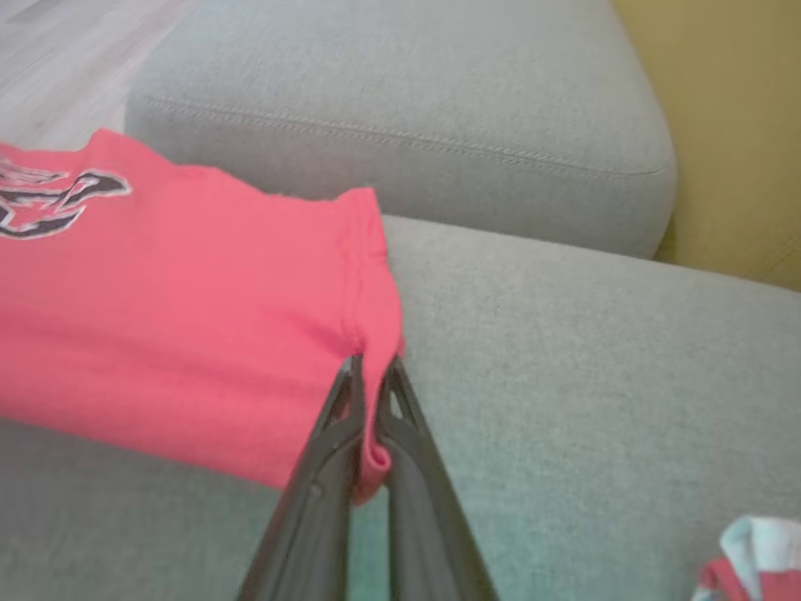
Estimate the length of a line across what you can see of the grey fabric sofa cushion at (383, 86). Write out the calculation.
Actual size ≈ 50.0 cm
Edges: (158, 47), (667, 136)
Size in pixels = √((667 − 158)² + (136 − 47)²) = 517 px
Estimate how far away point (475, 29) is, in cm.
41.5
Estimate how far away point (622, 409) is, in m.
0.17
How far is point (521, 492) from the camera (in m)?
0.15
